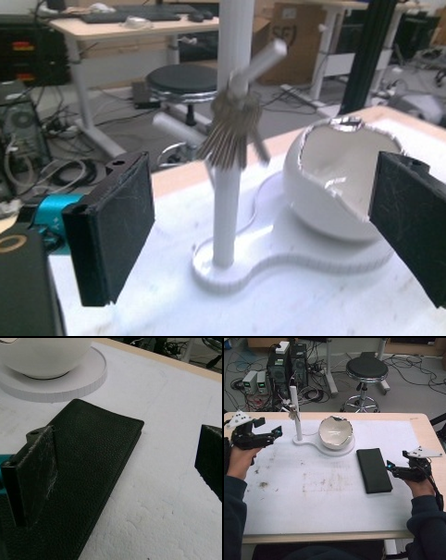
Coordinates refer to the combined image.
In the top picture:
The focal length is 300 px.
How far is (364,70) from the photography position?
4.234 feet

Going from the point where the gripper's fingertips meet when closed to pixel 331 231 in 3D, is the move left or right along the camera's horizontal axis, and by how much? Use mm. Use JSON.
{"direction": "right", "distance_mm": 92}

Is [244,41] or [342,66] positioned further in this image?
[342,66]

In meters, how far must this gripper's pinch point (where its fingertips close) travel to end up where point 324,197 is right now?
0.173

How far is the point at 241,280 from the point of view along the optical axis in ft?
0.901

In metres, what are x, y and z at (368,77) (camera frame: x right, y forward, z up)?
(0.646, 1.310, 0.399)

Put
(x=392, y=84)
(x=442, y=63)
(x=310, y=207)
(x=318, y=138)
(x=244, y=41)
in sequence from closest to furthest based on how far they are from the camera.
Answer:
(x=244, y=41)
(x=310, y=207)
(x=318, y=138)
(x=392, y=84)
(x=442, y=63)

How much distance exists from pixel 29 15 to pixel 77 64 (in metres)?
1.201

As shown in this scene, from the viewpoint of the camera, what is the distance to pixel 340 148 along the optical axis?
354 mm

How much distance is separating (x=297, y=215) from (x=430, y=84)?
3.299 metres

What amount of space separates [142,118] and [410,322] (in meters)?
1.896

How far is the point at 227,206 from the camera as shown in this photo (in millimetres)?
245

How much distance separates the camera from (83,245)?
0.070 metres

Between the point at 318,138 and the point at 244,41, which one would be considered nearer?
the point at 244,41

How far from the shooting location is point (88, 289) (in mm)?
73

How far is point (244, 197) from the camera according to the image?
1.234 ft

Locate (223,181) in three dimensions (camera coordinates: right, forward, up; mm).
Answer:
(1, 230, -10)

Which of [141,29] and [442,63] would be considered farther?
[442,63]

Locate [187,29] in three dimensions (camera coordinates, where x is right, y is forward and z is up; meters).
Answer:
(-0.160, 1.376, 0.623)

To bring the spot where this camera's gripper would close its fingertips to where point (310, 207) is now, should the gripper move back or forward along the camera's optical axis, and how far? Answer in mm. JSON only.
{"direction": "forward", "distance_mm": 174}

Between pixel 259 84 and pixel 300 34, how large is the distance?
0.501 meters

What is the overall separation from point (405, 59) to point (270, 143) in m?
3.692

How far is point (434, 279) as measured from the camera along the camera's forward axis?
0.074m

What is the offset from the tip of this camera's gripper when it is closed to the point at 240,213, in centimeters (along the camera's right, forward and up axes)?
(0.6, 23.3, -4.4)

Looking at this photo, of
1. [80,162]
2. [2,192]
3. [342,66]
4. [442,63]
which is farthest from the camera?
[442,63]

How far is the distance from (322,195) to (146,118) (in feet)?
6.010

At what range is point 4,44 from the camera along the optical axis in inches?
83.25
